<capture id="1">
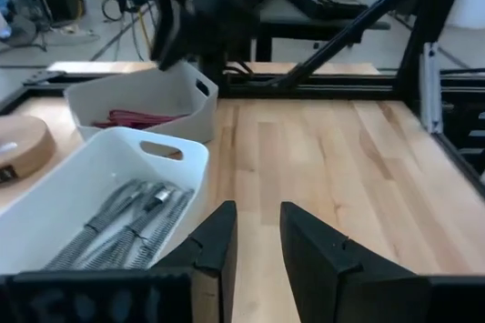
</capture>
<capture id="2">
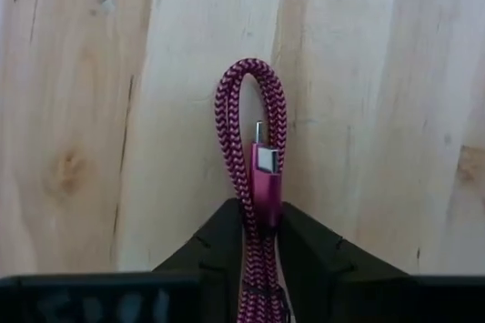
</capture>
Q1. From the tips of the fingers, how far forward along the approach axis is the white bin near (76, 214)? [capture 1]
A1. 18.2 centimeters

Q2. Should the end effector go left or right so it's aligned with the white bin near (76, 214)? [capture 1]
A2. Left

